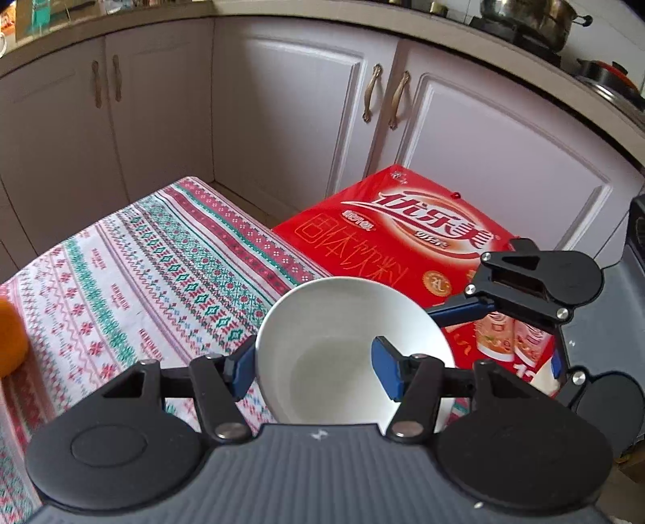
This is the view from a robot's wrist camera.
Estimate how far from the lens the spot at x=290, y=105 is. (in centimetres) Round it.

73

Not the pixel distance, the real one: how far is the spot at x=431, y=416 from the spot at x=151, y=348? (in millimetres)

247

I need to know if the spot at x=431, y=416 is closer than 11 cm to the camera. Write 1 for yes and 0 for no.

1

